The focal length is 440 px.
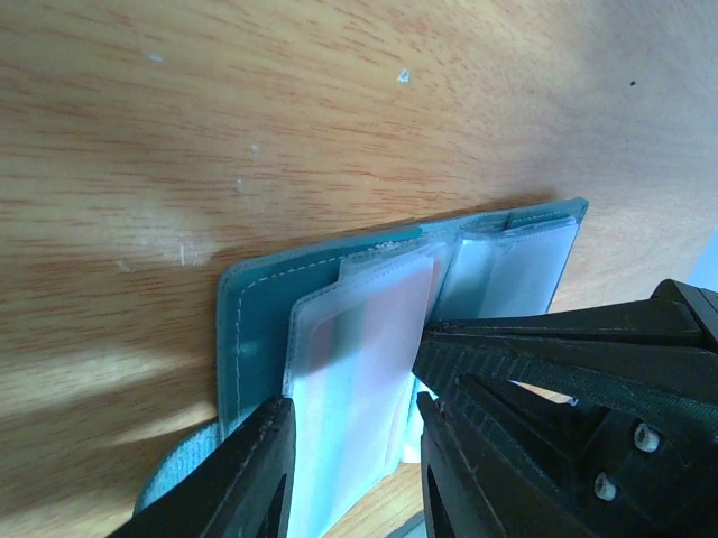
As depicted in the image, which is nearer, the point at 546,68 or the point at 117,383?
the point at 117,383

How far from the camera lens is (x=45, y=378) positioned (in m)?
0.071

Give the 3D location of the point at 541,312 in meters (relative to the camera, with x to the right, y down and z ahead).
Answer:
(0.075, 0.019, 0.176)

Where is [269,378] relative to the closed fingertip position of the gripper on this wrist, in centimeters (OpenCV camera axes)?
(-2.0, -0.8, 0.4)

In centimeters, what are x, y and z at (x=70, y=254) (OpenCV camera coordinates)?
(-4.3, -0.2, 6.6)

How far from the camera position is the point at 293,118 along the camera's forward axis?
0.081 m

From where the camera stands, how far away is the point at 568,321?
0.130 metres

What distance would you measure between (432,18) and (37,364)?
0.325 ft

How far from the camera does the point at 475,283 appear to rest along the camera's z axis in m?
0.138

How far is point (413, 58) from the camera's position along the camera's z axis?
0.094 metres

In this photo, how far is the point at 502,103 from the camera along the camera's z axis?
124mm

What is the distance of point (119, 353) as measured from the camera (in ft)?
0.256

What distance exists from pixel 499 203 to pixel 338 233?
0.233 feet

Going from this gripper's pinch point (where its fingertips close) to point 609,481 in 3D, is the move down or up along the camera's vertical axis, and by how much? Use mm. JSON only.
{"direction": "down", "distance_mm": 25}

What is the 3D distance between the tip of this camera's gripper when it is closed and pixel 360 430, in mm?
35

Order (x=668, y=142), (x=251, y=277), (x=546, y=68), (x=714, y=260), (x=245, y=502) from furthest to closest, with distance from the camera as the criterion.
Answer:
(x=714, y=260) > (x=668, y=142) > (x=546, y=68) > (x=251, y=277) > (x=245, y=502)

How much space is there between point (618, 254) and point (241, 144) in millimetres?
282

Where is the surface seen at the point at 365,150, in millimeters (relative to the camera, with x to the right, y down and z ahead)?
(2, -25, 97)

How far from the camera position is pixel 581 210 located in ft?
0.583

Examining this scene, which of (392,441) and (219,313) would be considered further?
(392,441)

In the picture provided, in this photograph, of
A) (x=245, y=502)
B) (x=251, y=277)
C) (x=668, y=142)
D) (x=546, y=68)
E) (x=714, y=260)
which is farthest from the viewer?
(x=714, y=260)

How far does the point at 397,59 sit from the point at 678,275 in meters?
0.557

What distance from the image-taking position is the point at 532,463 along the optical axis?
128 millimetres

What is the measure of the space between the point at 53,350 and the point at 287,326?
43mm

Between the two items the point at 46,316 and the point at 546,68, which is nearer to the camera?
the point at 46,316

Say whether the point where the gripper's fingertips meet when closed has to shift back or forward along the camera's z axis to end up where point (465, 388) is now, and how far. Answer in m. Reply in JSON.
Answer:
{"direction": "forward", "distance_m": 0.039}

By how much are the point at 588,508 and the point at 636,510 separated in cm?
1.3
